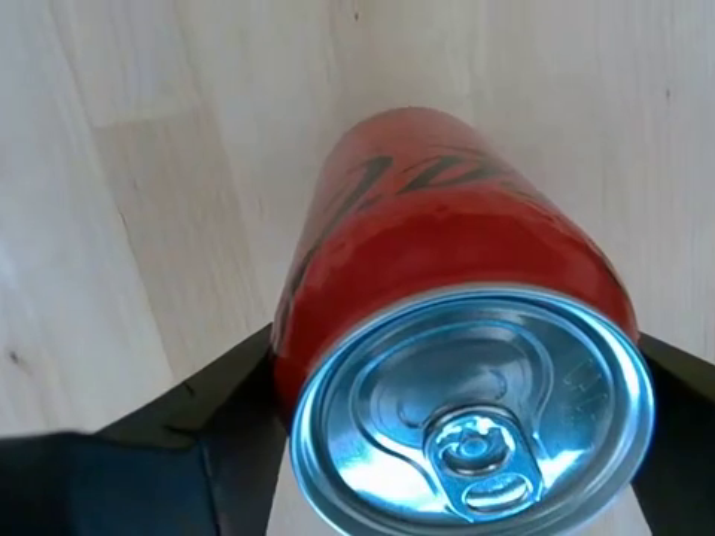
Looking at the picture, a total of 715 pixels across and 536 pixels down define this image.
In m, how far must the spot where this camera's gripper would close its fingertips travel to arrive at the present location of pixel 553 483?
0.037

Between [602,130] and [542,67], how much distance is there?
0.033m

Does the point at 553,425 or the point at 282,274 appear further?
the point at 282,274

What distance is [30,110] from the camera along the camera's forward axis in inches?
7.26

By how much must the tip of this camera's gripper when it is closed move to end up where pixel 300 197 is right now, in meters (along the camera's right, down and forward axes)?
(-0.040, -0.046, 0.079)

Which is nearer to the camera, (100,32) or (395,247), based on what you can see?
(395,247)

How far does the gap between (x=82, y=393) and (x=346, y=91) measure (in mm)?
170

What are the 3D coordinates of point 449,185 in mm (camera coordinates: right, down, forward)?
(16, -14, 80)

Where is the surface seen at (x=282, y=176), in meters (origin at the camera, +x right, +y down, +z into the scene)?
(-0.028, -0.035, 0.185)

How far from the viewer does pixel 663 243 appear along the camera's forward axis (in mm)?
184

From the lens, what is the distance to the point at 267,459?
0.270ft

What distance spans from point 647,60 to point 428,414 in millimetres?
163

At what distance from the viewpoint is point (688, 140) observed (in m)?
0.172

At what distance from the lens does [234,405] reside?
0.072 metres

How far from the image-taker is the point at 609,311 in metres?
0.070

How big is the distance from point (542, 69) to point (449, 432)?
147 millimetres

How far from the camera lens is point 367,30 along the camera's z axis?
16.9 centimetres

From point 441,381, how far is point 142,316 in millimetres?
166

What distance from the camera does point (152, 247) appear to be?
0.196m

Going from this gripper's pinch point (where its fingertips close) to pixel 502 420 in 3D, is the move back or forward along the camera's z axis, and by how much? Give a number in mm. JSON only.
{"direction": "back", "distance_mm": 37}

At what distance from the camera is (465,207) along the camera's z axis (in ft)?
0.242

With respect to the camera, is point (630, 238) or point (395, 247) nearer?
point (395, 247)

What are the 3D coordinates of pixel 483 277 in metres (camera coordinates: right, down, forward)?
(0.018, 0.001, 0.067)

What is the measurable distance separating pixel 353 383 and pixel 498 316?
24mm

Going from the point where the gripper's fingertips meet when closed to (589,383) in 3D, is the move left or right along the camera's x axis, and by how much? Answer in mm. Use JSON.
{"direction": "right", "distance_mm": 18}
